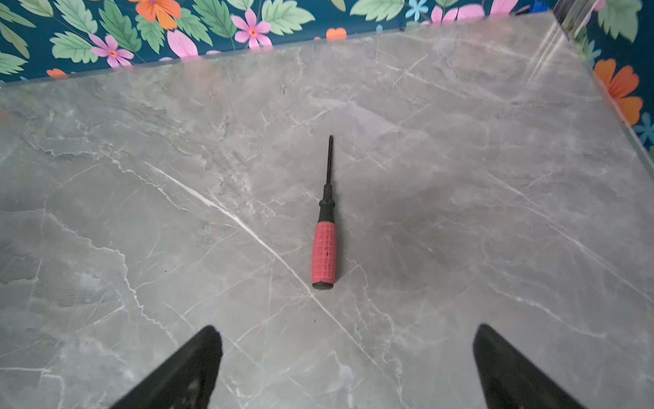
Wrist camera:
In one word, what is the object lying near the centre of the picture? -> Screwdriver.
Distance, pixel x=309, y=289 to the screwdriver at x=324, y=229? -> About 0.052 m
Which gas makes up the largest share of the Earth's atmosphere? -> Nitrogen gas.
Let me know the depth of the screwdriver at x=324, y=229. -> About 0.236 m
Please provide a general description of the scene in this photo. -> A screwdriver with a red and black handle lies on a grey, marble-patterned surface. Colourful floral material on a dark blue background is visible along the top and at the upper right. Two dark, blurry gripper fingers appear at the bottom of the view.
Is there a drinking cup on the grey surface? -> No, there is no drinking cup on the grey surface.
